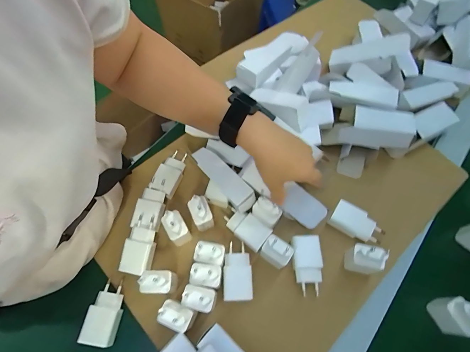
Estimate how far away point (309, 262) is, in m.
0.38
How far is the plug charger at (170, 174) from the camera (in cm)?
46.1
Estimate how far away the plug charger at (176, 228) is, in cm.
39.9
